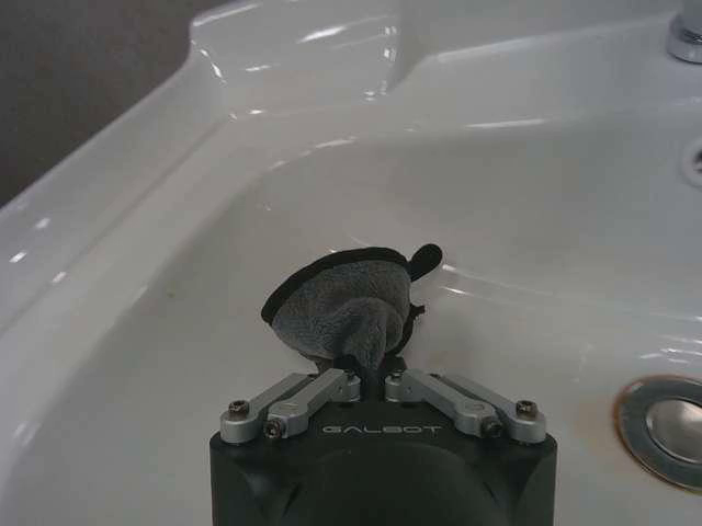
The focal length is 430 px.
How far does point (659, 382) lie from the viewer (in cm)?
23.8

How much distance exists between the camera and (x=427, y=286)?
0.301 metres

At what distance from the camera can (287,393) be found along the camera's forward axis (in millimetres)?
141

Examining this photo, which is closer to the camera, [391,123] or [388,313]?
[388,313]

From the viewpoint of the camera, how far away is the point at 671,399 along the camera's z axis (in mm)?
232

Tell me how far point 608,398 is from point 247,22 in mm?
383

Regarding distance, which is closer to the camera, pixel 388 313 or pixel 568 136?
pixel 388 313

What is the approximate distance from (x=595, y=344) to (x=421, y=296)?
0.110 meters

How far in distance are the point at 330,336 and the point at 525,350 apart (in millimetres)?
145

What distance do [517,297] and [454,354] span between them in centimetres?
5.5

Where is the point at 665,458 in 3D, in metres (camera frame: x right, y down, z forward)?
(0.165, 0.099, 0.219)

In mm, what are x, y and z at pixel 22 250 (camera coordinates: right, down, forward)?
(-219, -11, 288)

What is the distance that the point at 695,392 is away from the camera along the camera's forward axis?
229 millimetres

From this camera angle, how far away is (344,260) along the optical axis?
0.206 meters

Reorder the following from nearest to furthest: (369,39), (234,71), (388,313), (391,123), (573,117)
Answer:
1. (388,313)
2. (573,117)
3. (391,123)
4. (369,39)
5. (234,71)

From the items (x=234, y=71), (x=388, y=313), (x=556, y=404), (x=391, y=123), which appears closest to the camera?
(x=388, y=313)

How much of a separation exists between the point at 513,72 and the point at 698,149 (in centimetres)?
11.2

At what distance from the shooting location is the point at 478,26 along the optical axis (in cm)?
28.8

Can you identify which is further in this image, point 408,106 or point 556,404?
point 408,106

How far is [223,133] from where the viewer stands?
1.192 feet

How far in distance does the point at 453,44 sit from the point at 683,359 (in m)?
0.247

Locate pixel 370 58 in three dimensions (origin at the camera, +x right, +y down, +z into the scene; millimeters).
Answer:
(18, -153, 315)

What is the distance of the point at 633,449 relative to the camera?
22.6cm
